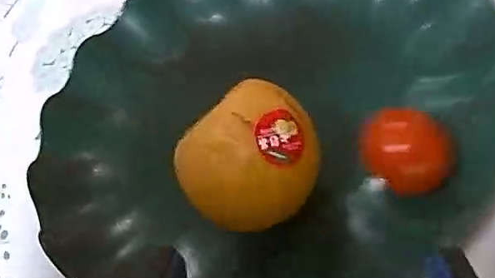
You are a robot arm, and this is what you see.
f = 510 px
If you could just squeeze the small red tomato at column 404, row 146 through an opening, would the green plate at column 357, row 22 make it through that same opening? no
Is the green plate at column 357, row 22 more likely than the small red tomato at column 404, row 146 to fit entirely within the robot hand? no
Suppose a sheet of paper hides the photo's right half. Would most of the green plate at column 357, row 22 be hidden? yes
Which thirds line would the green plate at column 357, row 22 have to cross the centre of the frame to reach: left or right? left
